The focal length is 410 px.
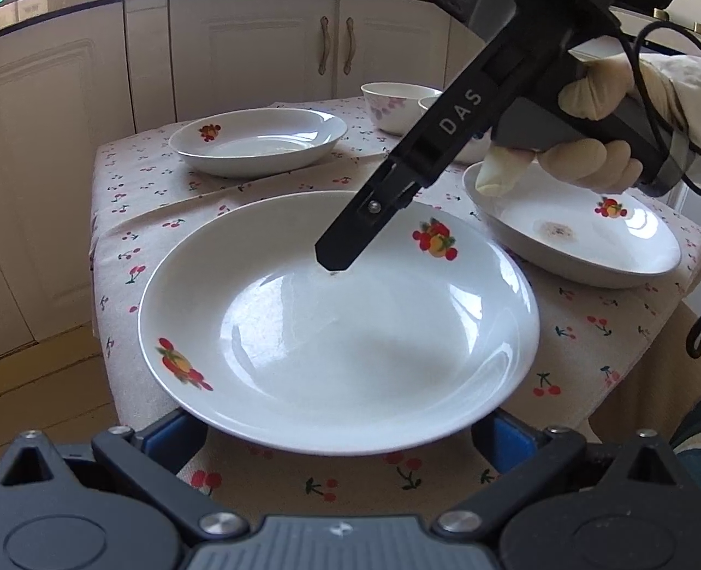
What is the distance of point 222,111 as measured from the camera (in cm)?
76.8

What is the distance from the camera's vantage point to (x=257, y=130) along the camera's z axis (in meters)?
0.44

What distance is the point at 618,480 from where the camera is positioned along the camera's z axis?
0.204ft

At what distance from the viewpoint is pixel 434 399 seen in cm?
15.9

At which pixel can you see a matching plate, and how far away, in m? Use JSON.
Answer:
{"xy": [257, 141], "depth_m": 0.430}

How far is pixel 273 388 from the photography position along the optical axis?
0.16 meters

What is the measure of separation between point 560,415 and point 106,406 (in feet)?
2.95

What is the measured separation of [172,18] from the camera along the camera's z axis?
59.5 centimetres

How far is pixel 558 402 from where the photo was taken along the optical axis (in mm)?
162

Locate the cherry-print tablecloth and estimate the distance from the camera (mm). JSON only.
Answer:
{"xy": [154, 246], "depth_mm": 256}

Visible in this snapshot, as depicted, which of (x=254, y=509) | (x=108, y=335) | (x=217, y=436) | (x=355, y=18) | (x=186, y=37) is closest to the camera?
(x=254, y=509)

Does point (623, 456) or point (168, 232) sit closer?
point (623, 456)

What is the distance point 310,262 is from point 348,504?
141mm

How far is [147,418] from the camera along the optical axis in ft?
0.50

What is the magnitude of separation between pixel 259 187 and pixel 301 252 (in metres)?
0.12

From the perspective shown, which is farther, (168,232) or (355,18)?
(355,18)

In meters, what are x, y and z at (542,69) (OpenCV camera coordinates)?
(0.076, -0.086, 0.132)

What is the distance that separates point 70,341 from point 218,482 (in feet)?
2.97

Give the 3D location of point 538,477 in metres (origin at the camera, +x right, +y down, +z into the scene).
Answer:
(0.039, 0.039, 0.070)
